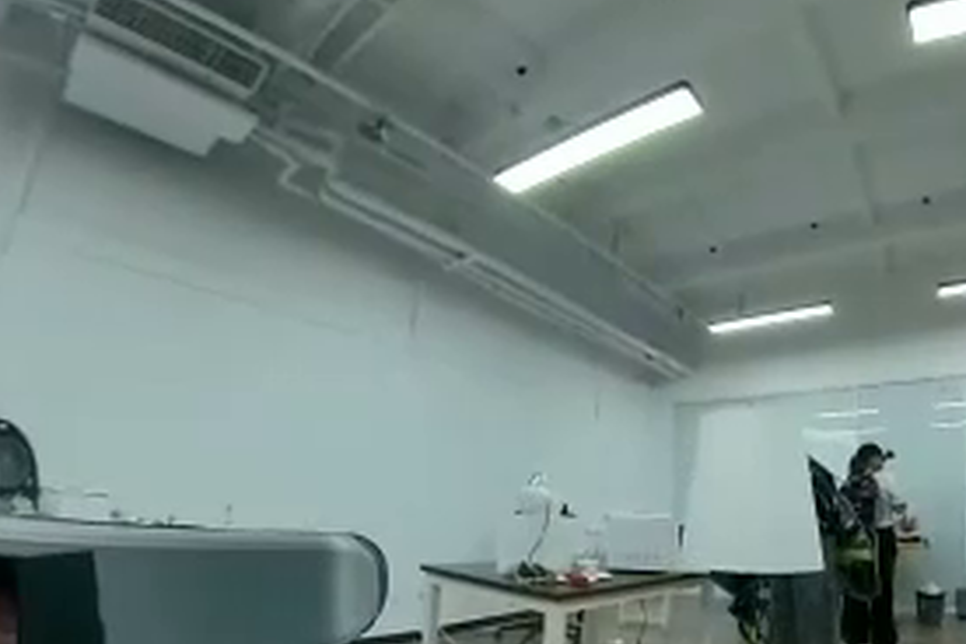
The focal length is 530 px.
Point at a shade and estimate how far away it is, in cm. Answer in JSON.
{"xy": [747, 512], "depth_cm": 48.2}
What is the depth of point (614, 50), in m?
2.690
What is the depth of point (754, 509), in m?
0.481
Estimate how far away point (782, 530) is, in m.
0.472
